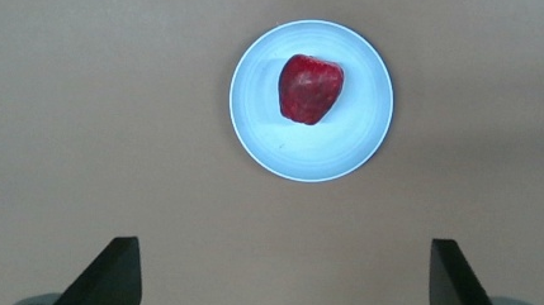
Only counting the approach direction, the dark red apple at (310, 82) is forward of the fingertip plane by 39 centimetres.
